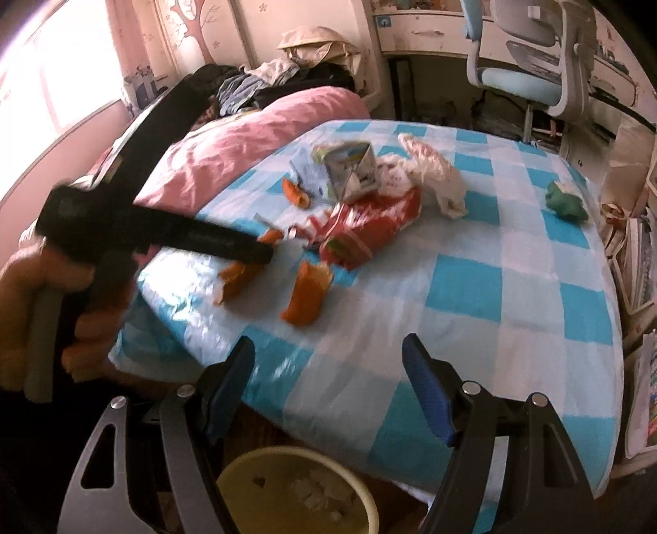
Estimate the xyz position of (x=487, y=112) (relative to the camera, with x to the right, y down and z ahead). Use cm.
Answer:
(85.8, -88.1, 94.6)

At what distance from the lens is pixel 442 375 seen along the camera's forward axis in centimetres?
8.1

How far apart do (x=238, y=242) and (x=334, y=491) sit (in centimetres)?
47.2

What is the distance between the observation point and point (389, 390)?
13.0cm

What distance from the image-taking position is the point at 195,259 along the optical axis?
247 mm

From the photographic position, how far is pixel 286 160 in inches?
14.57

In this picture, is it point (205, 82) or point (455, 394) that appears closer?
point (455, 394)

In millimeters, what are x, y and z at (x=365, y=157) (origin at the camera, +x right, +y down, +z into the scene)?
(30, -97, 190)

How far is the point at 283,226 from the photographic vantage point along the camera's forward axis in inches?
10.04

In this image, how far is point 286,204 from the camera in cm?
28.3

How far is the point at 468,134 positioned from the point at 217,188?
436 millimetres

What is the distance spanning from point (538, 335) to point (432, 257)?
0.105 metres

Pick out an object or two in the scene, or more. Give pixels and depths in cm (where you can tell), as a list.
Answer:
- yellow bin [296,489]: 35.6 cm
- desk chair [529,78]

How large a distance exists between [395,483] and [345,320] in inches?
4.38

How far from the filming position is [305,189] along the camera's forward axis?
28.0cm

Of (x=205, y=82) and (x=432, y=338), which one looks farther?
(x=205, y=82)

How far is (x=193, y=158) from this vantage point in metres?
0.392

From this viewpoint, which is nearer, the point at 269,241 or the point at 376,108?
the point at 269,241
